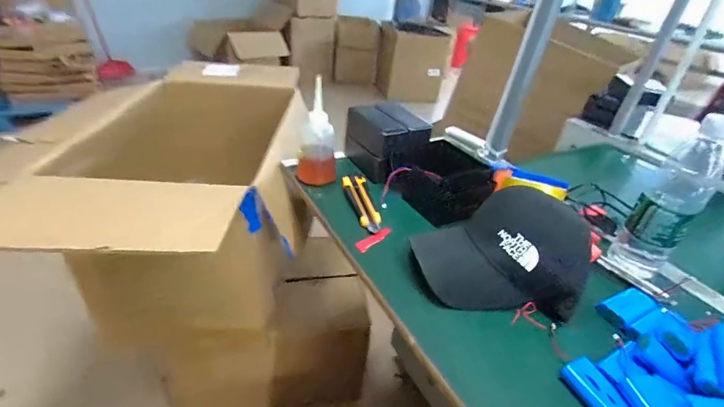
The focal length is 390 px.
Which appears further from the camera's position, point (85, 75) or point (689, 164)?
point (85, 75)

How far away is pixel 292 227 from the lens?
0.725m

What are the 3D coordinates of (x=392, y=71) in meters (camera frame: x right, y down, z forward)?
(0.220, -0.957, 2.815)

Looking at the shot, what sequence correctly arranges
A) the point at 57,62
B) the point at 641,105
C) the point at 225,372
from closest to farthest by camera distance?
the point at 641,105 < the point at 225,372 < the point at 57,62

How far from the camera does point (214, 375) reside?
1.046 meters

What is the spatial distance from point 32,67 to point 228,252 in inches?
73.57

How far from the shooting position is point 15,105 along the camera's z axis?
6.665 ft

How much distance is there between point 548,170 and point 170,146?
3.270 feet

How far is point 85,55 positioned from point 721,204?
281.8 cm

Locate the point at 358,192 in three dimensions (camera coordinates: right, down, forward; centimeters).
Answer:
(-0.6, -1.9, 63.4)

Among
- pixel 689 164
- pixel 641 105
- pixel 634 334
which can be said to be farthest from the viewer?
pixel 641 105

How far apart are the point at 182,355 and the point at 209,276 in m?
0.218

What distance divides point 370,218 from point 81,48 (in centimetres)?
238.0

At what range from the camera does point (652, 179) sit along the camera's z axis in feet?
2.969

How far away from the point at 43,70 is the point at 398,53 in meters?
2.079

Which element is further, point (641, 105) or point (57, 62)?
point (57, 62)

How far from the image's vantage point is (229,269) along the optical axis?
1060 mm

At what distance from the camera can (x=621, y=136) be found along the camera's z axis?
0.948 m

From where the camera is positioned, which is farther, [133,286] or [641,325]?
[133,286]

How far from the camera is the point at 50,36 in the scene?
6.686ft

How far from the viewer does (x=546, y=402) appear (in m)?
0.422

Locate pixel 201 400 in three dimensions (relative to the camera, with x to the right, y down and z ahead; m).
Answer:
(-0.427, 0.522, 1.030)

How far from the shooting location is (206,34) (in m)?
2.547
